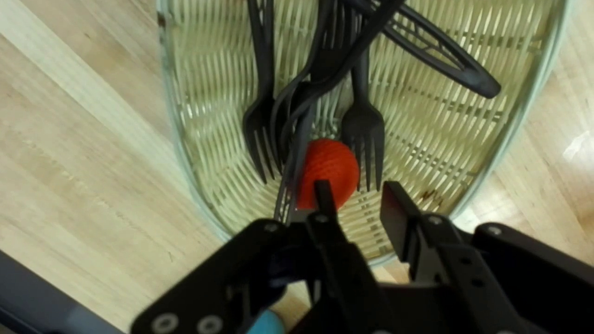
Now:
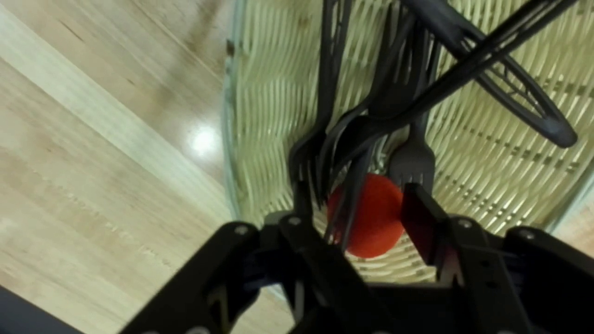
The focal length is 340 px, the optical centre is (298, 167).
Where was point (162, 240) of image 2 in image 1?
[115, 193]
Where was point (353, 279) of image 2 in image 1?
on the gripper
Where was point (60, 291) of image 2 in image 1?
[18, 234]
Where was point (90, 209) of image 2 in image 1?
[48, 157]
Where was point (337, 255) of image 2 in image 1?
on the gripper
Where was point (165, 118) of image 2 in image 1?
[120, 75]
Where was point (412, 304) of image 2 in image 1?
on the gripper
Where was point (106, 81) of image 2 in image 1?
[63, 33]
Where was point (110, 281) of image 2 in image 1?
[66, 229]
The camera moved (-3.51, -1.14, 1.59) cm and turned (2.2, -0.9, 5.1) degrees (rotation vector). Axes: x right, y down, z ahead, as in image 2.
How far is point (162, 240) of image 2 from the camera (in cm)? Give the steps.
Same point in image 1: (115, 193)
Lens distortion: small
Corrected for the turn = (115, 193) rotated by (-2.2, 0.9, -5.1) degrees = (125, 222)
Disparity in x = 125 - 162 = -37 px
Pixels from centre = 125 - 298 = -173 px
Depth = (focal length * move right - pixels from centre * move ahead) / disparity = (340 * (-3.51) - (-173) * 1.59) / (-37) = (-1193.4 - (-275.07)) / (-37) = -918.33 / (-37) = 24.8 cm
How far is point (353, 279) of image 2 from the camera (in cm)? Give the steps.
Same point in image 1: it moves with the camera, so can't triangulate
Depth by eye ≈ 8.7 cm
